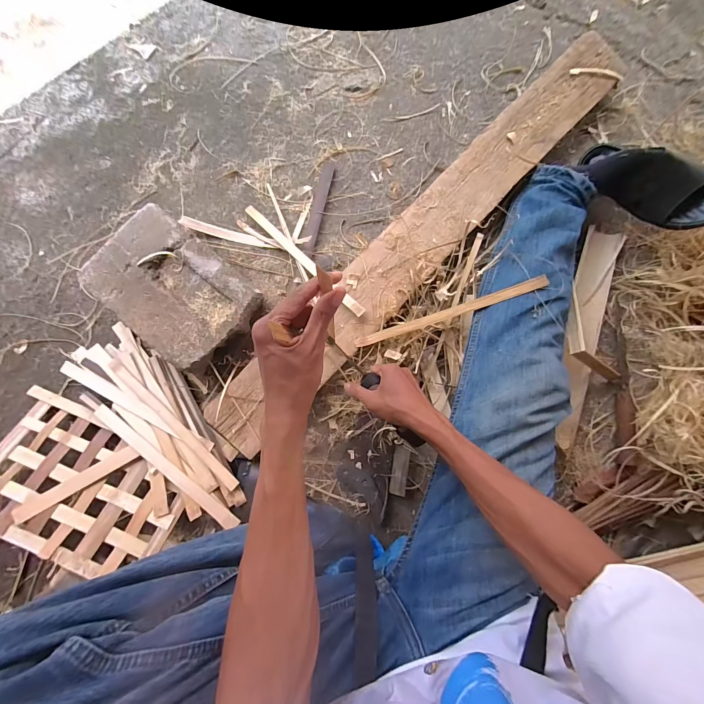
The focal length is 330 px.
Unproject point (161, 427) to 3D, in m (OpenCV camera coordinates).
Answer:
(-0.356, 0.141, 0.609)

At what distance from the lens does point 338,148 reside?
715mm

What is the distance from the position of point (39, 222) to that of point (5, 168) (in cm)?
15.2

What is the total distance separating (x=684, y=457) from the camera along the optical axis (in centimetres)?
51.1

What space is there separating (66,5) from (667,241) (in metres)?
1.426

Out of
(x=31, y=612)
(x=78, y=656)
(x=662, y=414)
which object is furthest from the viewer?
(x=662, y=414)

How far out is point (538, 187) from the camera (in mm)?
634

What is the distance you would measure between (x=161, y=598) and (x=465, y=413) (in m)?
0.419

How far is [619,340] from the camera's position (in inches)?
24.81

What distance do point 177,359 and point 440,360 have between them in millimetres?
471

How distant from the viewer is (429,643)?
0.348 m

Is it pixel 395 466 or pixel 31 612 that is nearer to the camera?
pixel 31 612

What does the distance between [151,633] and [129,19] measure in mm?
1195

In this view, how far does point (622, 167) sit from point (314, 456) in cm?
76.8

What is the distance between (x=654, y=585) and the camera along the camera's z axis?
0.824 ft

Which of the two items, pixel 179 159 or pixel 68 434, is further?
pixel 179 159

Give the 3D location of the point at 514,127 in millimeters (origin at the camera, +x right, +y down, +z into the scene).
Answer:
(323, -445, 647)

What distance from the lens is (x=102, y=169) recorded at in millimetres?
718

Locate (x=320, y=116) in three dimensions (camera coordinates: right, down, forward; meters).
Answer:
(-0.071, -0.526, 0.731)

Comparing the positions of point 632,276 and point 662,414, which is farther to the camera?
point 632,276

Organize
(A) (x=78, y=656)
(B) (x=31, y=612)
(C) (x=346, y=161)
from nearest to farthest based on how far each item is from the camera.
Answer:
(A) (x=78, y=656) → (B) (x=31, y=612) → (C) (x=346, y=161)

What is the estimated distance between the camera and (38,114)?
736 millimetres

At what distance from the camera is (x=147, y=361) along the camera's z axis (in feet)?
2.122
